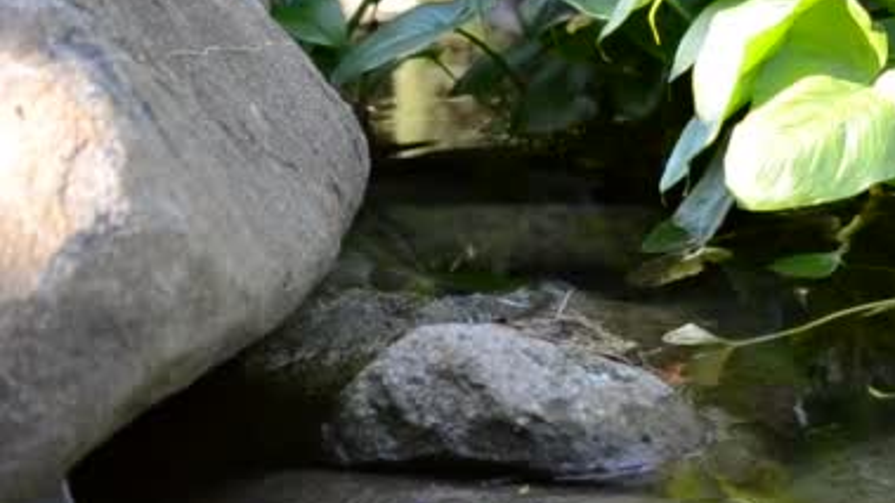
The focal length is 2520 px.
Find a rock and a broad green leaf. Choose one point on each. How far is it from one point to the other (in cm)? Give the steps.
Rock: at (508, 409), depth ≈ 213.2 cm
Broad green leaf: at (839, 135), depth ≈ 203.0 cm
Gap in the image plane ≈ 35.7 cm
Depth gap = 213.2 − 203.0 = 10.2 cm
Distance = √(gap in the image plane² + depth gap²) = √(35.7² + 10.2²) = 37.1 cm
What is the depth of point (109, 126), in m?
1.693
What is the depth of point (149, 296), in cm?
166.0
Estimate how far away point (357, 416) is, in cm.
216.4
